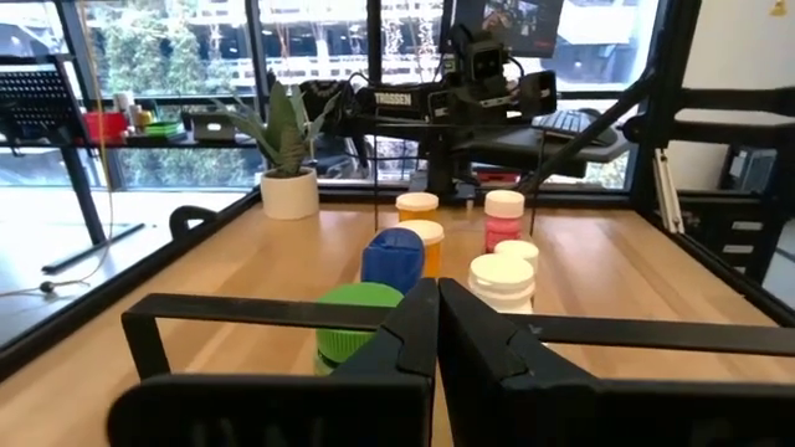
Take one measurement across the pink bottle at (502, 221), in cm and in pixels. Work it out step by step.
Actual size ≈ 3.6 cm
Edges: (486, 221), (521, 221)
Size in pixels = 521 − 486 = 35 px
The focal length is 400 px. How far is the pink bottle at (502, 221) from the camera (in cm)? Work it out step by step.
Depth = focal length × actual size / size in pixels = 400 × 3.6 / 35 = 41.1 cm
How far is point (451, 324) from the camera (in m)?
0.083
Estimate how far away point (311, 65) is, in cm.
285.0
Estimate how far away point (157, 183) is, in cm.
329.2
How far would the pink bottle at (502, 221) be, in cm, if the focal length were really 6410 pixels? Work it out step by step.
Depth = focal length × actual size / size in pixels = 6410 × 3.6 / 35 = 659.3 cm
